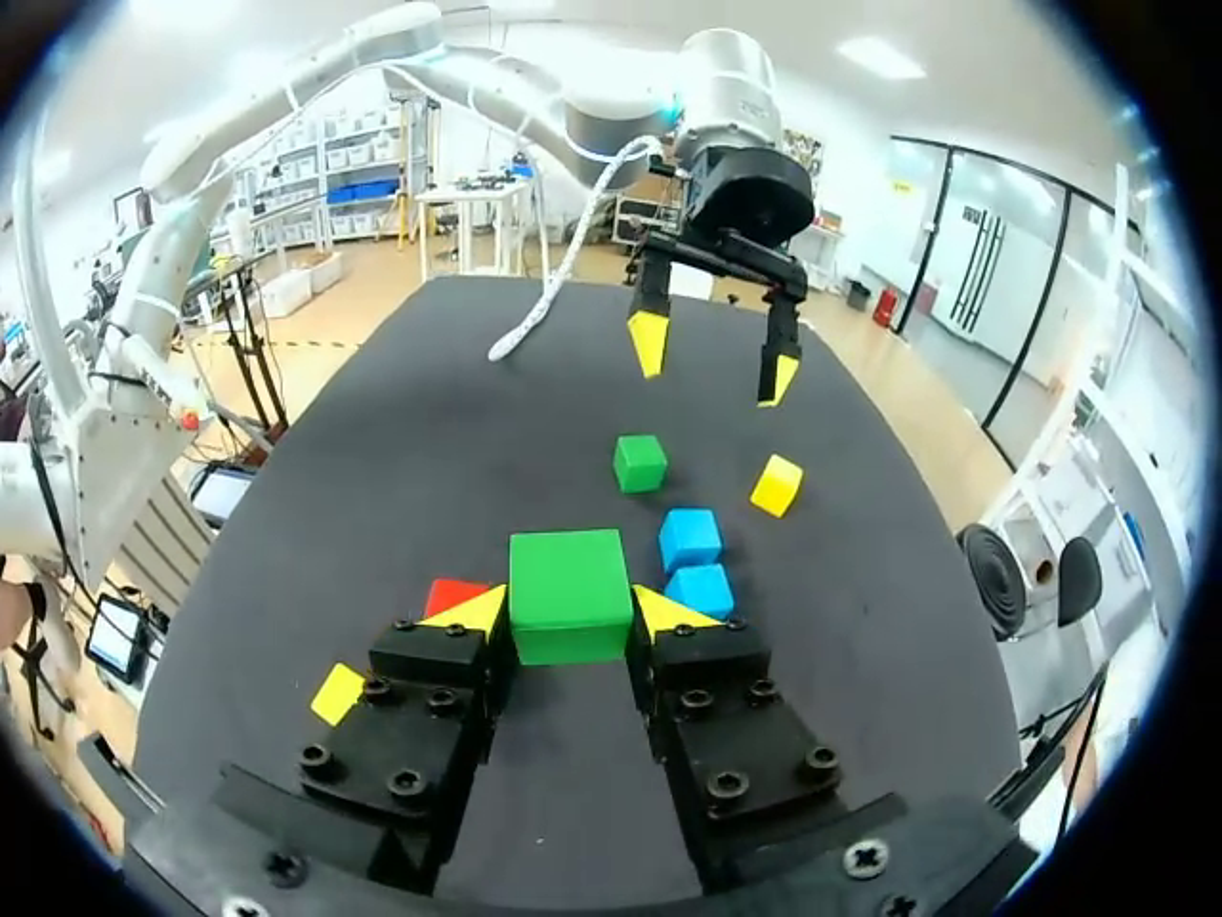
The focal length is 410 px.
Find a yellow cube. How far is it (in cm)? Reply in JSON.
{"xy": [778, 486], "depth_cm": 28.6}
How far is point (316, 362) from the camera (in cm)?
176.7
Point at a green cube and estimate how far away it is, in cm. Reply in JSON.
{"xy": [569, 600], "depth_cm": 9.3}
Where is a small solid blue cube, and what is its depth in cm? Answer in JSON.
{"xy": [697, 587], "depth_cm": 21.1}
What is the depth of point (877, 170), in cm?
299.2
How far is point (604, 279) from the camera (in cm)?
299.6
